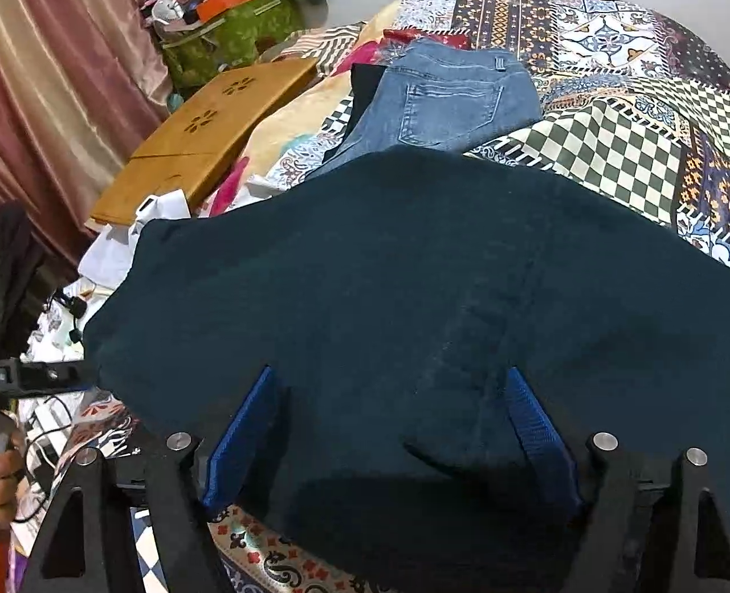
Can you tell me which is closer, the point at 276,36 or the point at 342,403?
the point at 342,403

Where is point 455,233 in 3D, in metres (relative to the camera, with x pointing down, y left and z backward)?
(-0.030, -0.042, -0.161)

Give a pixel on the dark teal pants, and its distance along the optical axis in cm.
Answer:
(455, 314), 13.4 cm

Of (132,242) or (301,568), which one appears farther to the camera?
(132,242)

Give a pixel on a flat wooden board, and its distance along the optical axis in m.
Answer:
[210,130], 0.556 m

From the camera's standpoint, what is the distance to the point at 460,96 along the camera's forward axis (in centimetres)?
35.5

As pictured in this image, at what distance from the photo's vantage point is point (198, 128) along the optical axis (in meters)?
0.578

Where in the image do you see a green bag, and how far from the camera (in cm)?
[227,44], 108.5 cm

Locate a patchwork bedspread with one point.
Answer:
[682,130]

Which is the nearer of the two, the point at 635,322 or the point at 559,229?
the point at 635,322

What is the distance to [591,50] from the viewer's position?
0.373 meters

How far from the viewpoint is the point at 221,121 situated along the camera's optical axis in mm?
565

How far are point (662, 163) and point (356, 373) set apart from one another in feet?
1.009

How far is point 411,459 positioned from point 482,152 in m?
0.225

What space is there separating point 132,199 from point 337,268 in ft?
1.806

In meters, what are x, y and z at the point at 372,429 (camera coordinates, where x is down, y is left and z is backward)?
(0.046, -0.002, -0.115)

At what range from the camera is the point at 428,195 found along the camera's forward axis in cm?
18.9

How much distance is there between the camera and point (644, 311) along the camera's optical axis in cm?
10.9

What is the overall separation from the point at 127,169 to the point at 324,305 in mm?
704

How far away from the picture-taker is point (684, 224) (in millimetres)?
198

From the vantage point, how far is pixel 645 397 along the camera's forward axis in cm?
9.2
